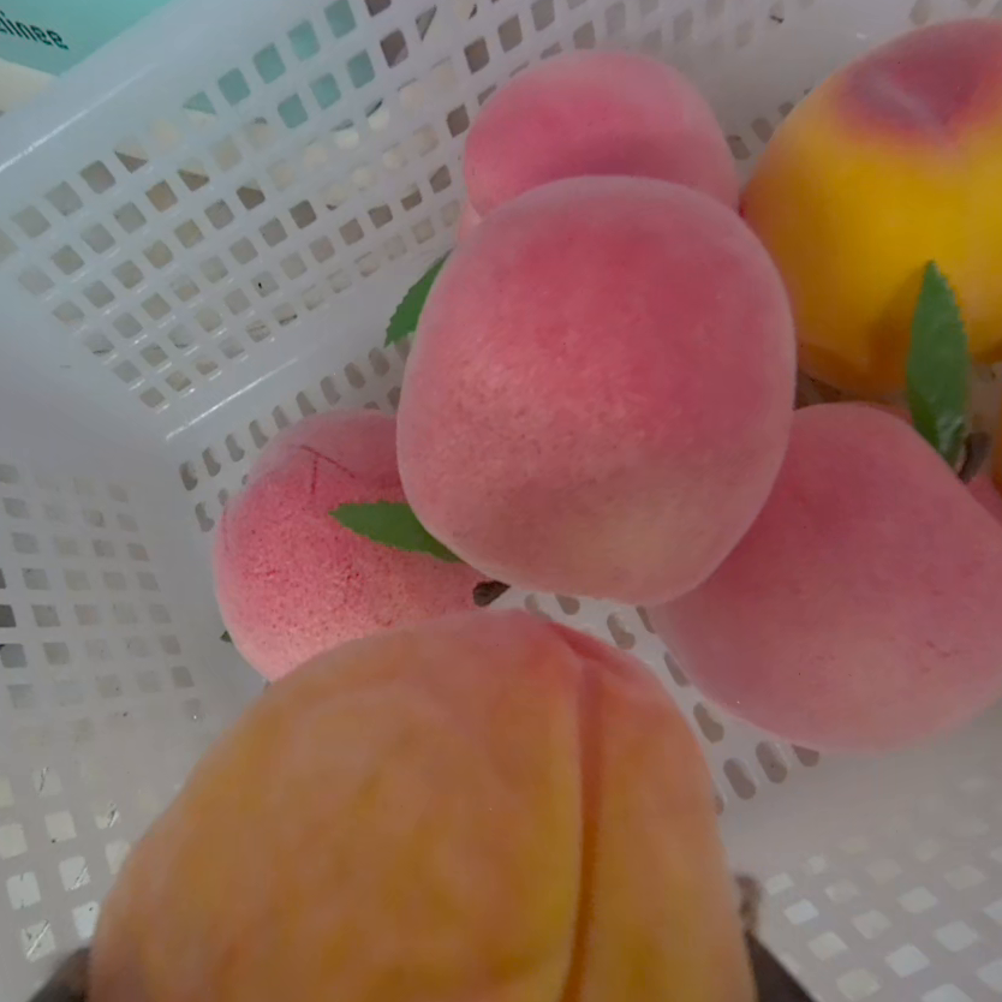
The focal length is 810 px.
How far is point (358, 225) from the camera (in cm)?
24.5
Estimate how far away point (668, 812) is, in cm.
8.0
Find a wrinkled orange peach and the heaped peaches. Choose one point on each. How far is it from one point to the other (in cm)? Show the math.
Wrinkled orange peach: at (404, 833), depth ≈ 7.4 cm
Heaped peaches: at (590, 387), depth ≈ 13.4 cm
Difference in the image plane ≈ 5.7 cm
Depth difference = 13.4 - 7.4 = 6.0 cm
Distance = √(difference in the image plane² + depth difference²) = √(5.7² + 6.0²) = 8.3 cm
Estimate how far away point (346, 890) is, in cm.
7.1
